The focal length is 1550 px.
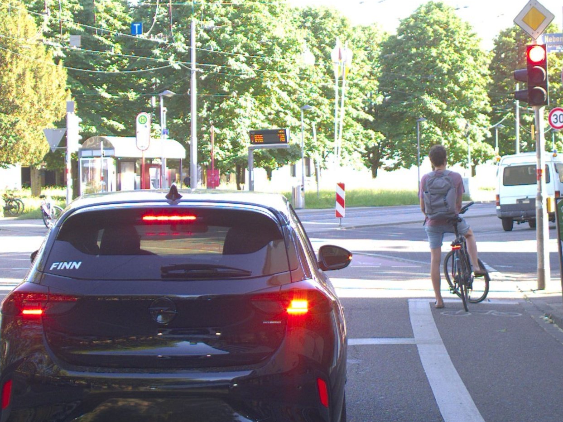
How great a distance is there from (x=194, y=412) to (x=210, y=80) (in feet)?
196

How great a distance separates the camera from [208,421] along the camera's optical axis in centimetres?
688

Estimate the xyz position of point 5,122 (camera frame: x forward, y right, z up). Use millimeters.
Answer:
(62347, -11103, 3518)

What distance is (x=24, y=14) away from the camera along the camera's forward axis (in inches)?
2508

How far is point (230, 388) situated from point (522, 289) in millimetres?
14808

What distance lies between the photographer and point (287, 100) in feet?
254

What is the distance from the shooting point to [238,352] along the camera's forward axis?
6.93m

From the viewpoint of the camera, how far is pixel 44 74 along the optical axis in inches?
2464

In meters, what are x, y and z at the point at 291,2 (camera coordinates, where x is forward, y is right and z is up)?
(76.54, 0.50, 10.23)

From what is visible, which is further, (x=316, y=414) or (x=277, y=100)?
(x=277, y=100)

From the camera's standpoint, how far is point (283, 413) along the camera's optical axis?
702 centimetres

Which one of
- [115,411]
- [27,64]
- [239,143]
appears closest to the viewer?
[115,411]

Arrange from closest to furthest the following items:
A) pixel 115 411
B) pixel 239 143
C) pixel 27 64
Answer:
pixel 115 411 → pixel 27 64 → pixel 239 143

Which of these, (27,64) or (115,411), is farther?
(27,64)

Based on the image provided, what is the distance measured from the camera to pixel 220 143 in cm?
7557

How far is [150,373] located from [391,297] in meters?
12.9

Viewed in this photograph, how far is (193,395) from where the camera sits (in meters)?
6.88

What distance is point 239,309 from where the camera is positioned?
274 inches

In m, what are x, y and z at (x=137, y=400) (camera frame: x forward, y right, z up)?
(6.89, -0.64, -0.84)

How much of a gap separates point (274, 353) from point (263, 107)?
2724 inches

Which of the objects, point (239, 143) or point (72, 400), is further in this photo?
point (239, 143)

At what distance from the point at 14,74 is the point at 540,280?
43906mm

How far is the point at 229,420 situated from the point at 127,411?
18.1 inches
